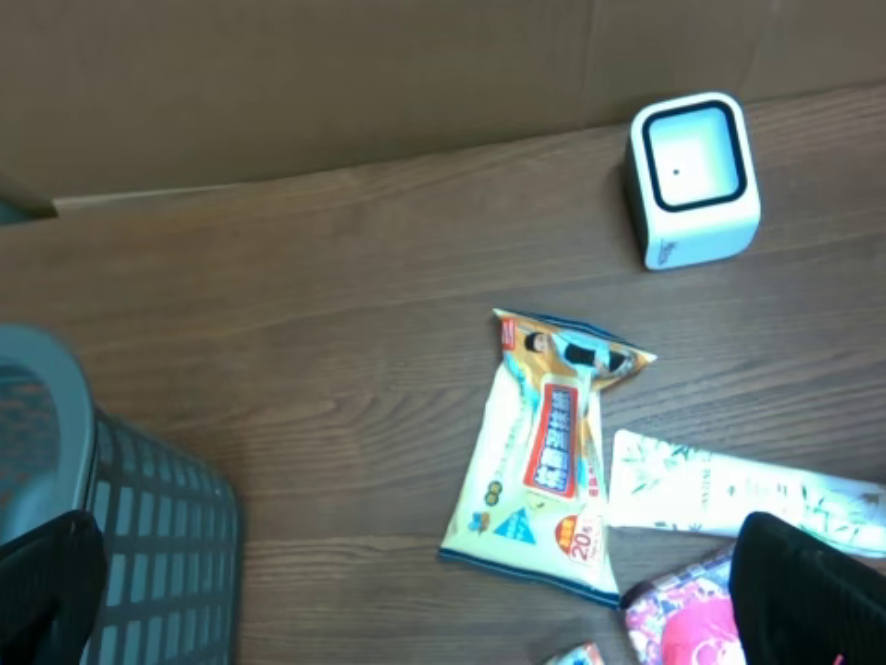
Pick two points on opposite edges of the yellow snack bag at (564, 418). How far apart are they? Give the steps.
Real span ≈ 21.1 cm
Edge pixels: (528, 578), (586, 325)
Span in pixels = √((586 - 528)² + (578 - 325)²) = 260 px
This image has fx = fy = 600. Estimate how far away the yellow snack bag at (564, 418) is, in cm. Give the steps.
Depth = focal length · real span / span in pixels = 600 · 21.1 / 260 = 48.7 cm
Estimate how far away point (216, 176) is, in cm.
70.3
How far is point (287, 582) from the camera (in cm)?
51.9
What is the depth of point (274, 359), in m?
0.594
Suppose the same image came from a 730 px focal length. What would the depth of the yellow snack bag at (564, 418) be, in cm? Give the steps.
Depth = focal length · real span / span in pixels = 730 · 21.1 / 260 = 59.2 cm
